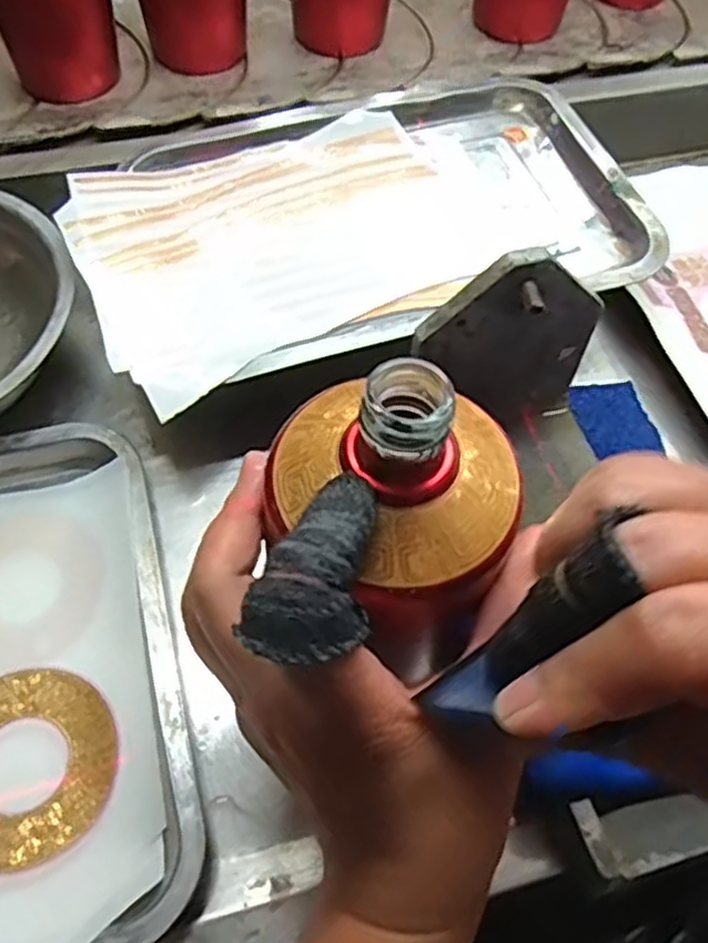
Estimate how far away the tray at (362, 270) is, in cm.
47.0
